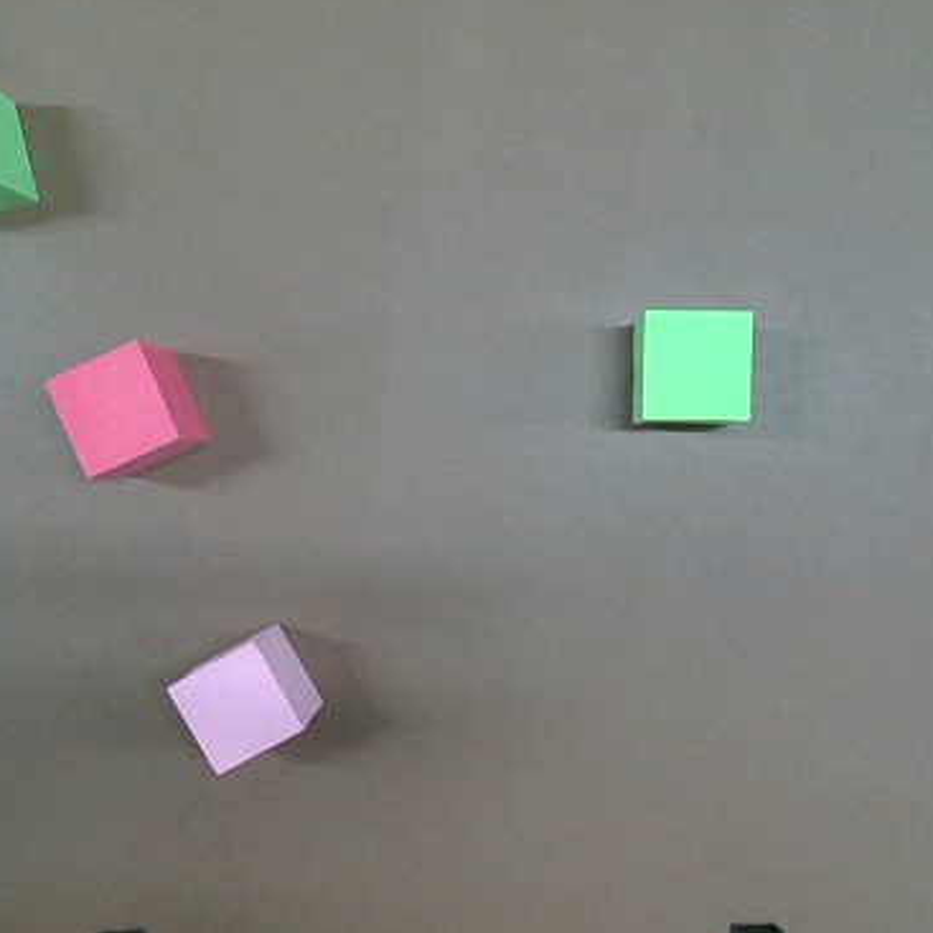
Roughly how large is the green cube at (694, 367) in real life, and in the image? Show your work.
Physical size: about 6.4 cm
Endpoints: (634, 367), (751, 367)
Apparent size = 751 - 634 = 117 px
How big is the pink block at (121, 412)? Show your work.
Physical size: about 7.5 cm
Endpoints: (69, 435), (188, 384)
Apparent size = sqrt((188 - 69)^2 + (435 - 384)^2) = 129 px
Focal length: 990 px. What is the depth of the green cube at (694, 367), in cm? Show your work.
Depth = focal length * physical size / apparent size = 990 * 6.4 / 117 = 54.2 cm
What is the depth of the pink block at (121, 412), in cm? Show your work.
Depth = focal length * physical size / apparent size = 990 * 7.5 / 129 = 57.6 cm
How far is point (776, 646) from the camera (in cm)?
62.5
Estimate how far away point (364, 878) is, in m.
0.651
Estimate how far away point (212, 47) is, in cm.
58.9
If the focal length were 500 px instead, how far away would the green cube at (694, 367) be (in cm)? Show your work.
Depth = focal length * physical size / apparent size = 500 * 6.4 / 117 = 27.4 cm
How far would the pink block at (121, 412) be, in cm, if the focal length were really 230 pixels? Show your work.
Depth = focal length * physical size / apparent size = 230 * 7.5 / 129 = 13.4 cm
